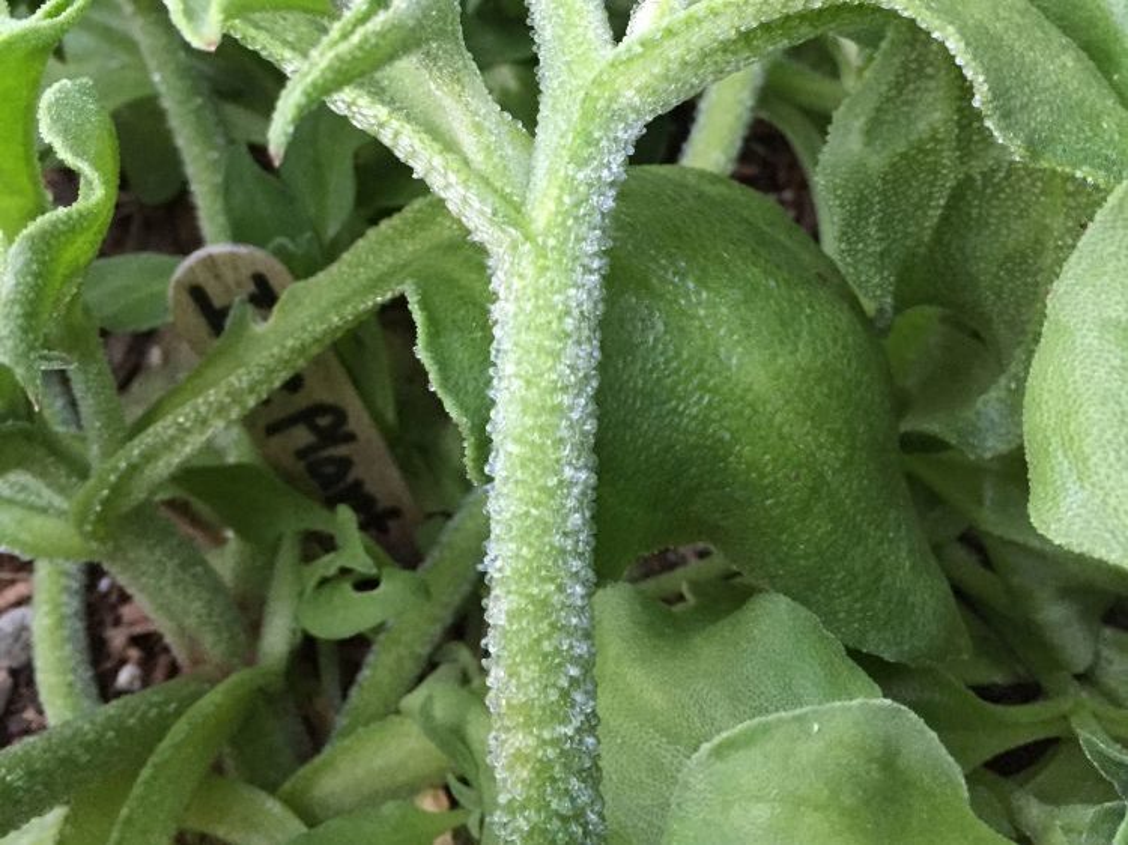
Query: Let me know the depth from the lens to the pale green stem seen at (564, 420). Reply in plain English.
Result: Judging by eye, the pale green stem seen at (564, 420) is 21 centimeters from the camera.
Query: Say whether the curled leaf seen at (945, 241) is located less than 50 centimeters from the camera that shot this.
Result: Yep
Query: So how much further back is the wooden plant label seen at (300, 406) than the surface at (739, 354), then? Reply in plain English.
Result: Behind the surface at (739, 354), at a greater camera distance, sits the wooden plant label seen at (300, 406), by 6 centimeters.
